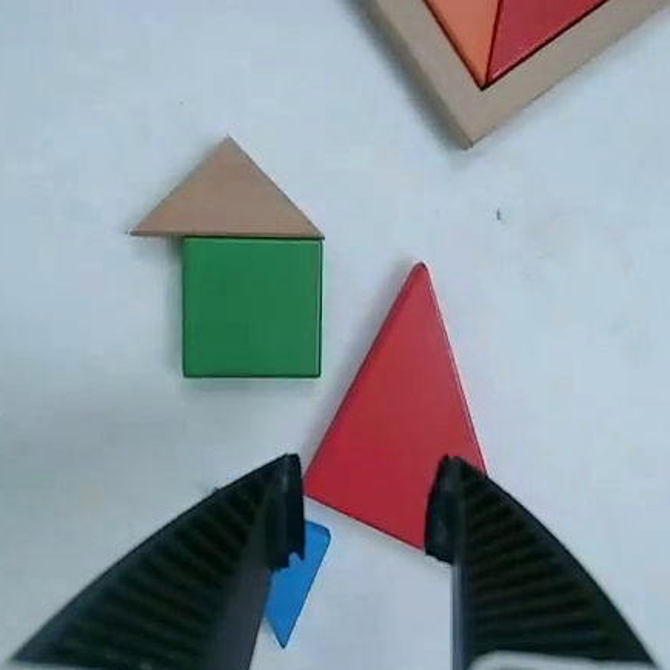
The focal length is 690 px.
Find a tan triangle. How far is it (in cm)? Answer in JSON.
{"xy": [230, 199], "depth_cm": 17.4}
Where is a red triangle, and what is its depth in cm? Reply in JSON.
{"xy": [395, 418], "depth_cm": 18.5}
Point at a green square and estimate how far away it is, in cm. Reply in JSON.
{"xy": [251, 305], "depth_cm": 17.7}
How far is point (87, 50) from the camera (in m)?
0.173
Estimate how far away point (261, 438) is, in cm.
18.9
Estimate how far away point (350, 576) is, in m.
0.196
